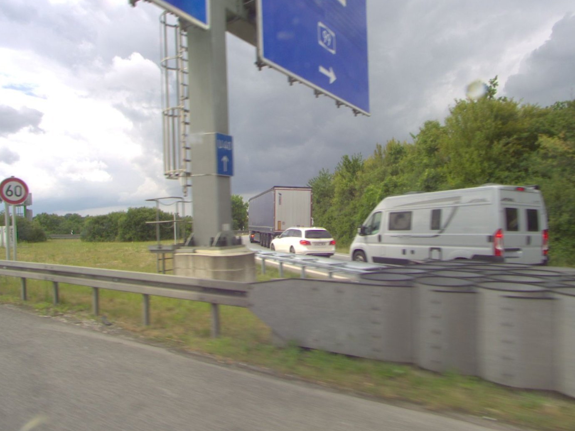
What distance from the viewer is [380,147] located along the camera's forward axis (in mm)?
41450

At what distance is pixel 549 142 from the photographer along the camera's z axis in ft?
58.6

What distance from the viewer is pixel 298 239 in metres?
18.4

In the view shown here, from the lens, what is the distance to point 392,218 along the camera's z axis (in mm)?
12228

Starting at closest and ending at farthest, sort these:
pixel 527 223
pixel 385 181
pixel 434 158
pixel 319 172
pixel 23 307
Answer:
pixel 23 307, pixel 527 223, pixel 434 158, pixel 385 181, pixel 319 172

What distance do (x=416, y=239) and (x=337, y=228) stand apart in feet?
78.2

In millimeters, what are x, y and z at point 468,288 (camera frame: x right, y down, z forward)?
(1877, 727, 4190)

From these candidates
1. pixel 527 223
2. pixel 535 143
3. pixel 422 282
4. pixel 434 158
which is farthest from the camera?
pixel 434 158

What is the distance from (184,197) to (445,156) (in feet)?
60.3

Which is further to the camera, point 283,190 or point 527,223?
point 283,190

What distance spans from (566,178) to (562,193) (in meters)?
0.79

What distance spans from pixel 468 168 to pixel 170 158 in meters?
16.4

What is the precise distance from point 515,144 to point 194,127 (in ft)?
64.3

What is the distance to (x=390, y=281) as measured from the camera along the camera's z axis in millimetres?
4680

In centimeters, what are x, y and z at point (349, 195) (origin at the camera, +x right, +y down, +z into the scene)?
(591, -184, 3870)

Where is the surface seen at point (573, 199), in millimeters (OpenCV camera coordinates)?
(11130, -594, 15686)

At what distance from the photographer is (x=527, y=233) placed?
9692 mm

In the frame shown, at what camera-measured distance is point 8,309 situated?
731 centimetres

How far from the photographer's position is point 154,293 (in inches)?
232

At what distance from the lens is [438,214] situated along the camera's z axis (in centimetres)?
1177

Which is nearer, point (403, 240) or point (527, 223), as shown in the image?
point (527, 223)

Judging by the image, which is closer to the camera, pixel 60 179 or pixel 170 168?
pixel 170 168

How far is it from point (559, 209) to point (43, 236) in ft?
178
